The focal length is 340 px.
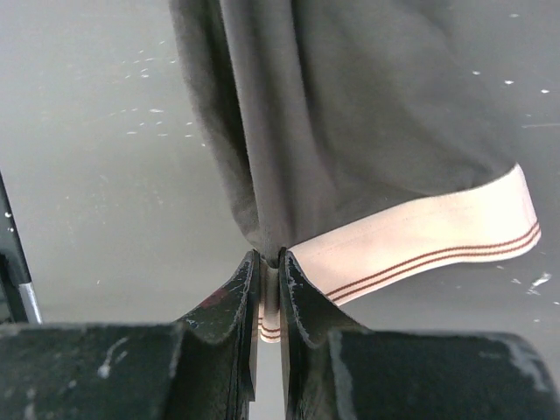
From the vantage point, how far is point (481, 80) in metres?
0.151

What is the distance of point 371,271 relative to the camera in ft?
0.555

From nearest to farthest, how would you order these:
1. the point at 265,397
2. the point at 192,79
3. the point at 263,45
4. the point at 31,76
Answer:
the point at 263,45 → the point at 192,79 → the point at 31,76 → the point at 265,397

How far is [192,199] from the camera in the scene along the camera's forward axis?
195 millimetres

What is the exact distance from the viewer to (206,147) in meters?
0.184

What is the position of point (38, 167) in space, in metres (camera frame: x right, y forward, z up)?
(-0.148, 0.208, 0.028)

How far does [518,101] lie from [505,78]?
0.040 ft

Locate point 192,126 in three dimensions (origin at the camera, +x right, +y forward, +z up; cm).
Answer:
(-4.7, 18.3, 4.6)

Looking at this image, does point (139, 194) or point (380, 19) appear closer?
point (380, 19)

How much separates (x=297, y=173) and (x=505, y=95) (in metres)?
0.099

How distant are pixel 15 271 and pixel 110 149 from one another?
0.404 feet

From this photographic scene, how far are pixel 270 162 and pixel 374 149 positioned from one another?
0.165 feet

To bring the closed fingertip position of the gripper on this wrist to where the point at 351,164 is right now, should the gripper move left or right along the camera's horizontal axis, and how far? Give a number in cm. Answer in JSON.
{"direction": "right", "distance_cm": 3.8}

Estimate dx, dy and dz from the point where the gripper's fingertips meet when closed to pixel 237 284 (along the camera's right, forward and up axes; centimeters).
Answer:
(-0.9, -4.8, -0.1)

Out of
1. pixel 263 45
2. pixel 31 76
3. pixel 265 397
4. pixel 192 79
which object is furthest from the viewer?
pixel 265 397

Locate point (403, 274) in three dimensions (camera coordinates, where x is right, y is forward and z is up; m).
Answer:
(0.061, 0.169, -0.030)

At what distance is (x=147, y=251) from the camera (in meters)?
0.211

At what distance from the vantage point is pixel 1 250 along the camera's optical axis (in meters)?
0.231

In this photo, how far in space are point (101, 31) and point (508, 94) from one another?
20.2 cm

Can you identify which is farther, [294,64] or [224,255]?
[224,255]

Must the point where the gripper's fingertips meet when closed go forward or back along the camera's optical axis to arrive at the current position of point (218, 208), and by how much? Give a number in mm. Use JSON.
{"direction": "forward", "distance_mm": 44}

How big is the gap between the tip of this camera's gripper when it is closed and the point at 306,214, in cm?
2.9

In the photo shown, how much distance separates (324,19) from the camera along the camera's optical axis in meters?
0.152

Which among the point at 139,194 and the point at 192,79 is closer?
the point at 192,79

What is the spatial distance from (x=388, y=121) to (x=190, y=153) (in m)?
0.104

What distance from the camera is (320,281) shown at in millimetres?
173

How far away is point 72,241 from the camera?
0.219 metres
